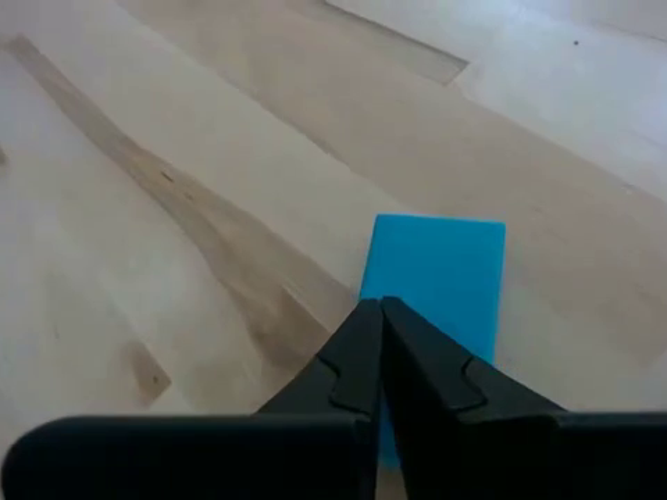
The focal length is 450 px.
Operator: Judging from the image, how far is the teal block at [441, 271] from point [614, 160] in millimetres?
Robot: 65 mm
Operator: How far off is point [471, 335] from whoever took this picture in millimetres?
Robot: 105 mm
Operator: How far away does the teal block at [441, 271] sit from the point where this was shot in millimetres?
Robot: 113 mm
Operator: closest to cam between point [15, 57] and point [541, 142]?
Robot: point [541, 142]
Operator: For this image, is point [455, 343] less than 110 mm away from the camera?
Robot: yes
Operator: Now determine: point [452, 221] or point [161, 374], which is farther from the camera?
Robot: point [161, 374]
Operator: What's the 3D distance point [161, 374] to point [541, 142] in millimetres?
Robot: 137 mm
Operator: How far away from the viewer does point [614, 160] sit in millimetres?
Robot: 128 mm
